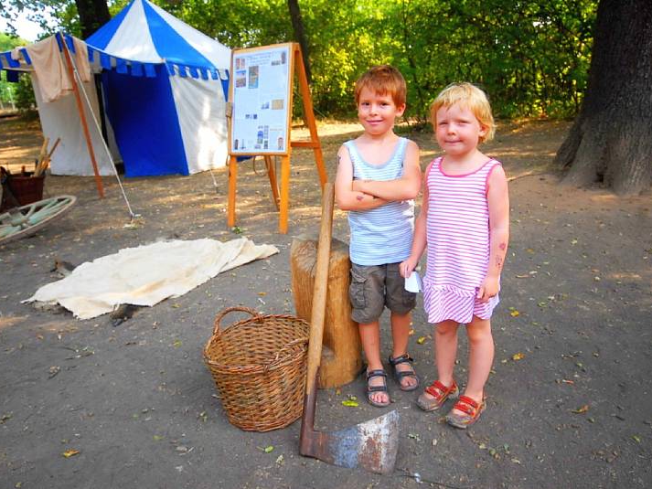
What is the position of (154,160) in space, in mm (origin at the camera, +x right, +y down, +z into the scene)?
(-3258, -1594, 9165)

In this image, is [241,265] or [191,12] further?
[191,12]

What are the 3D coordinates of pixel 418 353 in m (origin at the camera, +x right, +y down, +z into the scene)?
(0.55, 0.65, 2.86)

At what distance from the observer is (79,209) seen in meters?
6.92

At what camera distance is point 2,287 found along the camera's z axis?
14.2 feet

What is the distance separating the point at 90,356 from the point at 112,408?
662 mm

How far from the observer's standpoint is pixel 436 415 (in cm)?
232

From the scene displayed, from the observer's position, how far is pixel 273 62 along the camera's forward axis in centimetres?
514

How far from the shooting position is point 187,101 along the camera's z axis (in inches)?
340

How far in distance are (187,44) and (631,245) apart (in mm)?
7655

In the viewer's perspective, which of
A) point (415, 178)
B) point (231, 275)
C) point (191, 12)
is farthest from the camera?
point (191, 12)

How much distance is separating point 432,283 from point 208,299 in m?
2.18

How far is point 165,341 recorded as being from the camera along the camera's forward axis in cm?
321

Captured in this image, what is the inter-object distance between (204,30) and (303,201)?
11.2 m

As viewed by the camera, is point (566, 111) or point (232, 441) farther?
point (566, 111)

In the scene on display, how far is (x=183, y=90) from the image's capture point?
28.0ft

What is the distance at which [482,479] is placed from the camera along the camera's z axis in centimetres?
195

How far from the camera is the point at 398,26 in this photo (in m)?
10.1

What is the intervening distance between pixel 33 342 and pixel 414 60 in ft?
30.3

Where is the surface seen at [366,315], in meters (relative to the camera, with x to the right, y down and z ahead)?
(0.20, 0.35, 2.37)

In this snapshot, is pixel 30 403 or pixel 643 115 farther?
pixel 643 115

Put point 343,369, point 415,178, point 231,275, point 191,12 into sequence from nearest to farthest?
point 415,178 → point 343,369 → point 231,275 → point 191,12

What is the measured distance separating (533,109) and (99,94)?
9.10 metres
